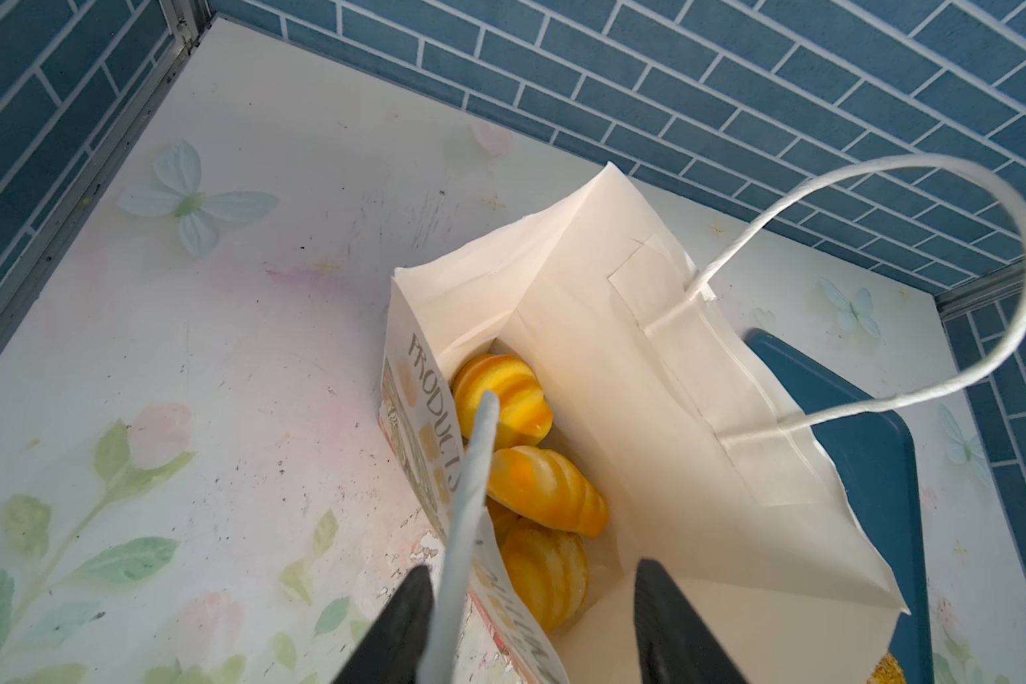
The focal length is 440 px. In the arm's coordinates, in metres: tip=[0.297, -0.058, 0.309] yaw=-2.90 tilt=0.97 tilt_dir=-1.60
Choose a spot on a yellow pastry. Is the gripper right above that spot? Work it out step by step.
Yellow pastry: at (538, 484)
Going straight down, the gripper lands at: (391, 563)
Error right in the image ≈ 0.064 m
Error up in the image ≈ 0.040 m
Image right, in the arm's axes = (cos(yaw), sin(yaw)) = (cos(-2.90), sin(-2.90)) = (-0.971, -0.239)
Image up, in the arm's axes = (-sin(yaw), cos(yaw)) = (0.239, -0.971)
Move = error right × image right + error up × image up = 0.064 × (-0.971, -0.239) + 0.040 × (0.239, -0.971) = (-0.053, -0.054) m
New position = tip + move = (0.297, -0.058) + (-0.053, -0.054) = (0.244, -0.112) m
Length of the move = √((-0.053)² + (-0.054)²) = 0.076 m
Lined up (within 0.02 m)? 0.076 ≥ 0.02, so no
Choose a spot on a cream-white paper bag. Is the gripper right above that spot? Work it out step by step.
Cream-white paper bag: at (569, 286)
Going straight down, the gripper lands at: (391, 563)
Error right in the image ≈ 0.057 m
Error up in the image ≈ 0.126 m
Image right, in the arm's axes = (cos(yaw), sin(yaw)) = (cos(-2.90), sin(-2.90)) = (-0.971, -0.239)
Image up, in the arm's axes = (-sin(yaw), cos(yaw)) = (0.239, -0.971)
Move = error right × image right + error up × image up = 0.057 × (-0.971, -0.239) + 0.126 × (0.239, -0.971) = (-0.025, -0.136) m
New position = tip + move = (0.297, -0.058) + (-0.025, -0.136) = (0.272, -0.194) m
Length of the move = √((-0.025)² + (-0.136)²) = 0.138 m
Lined up (within 0.02 m)? 0.138 ≥ 0.02, so no
